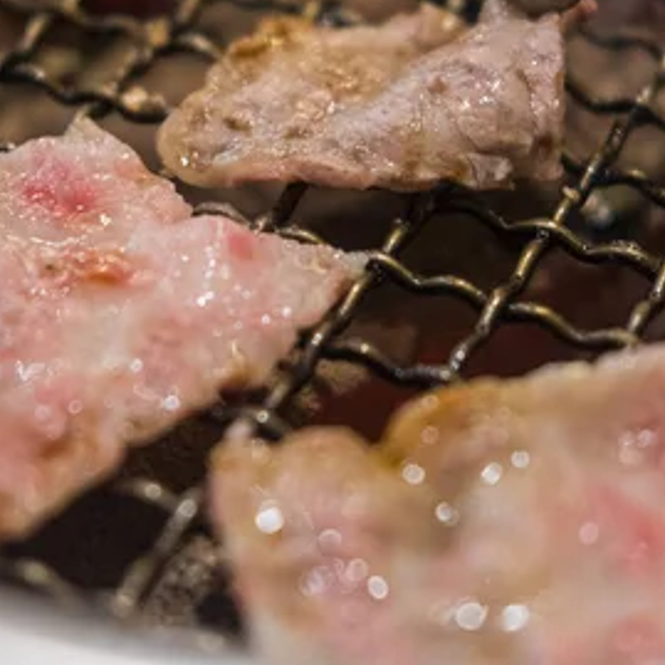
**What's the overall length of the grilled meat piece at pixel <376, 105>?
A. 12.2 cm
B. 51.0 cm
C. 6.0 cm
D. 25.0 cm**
C

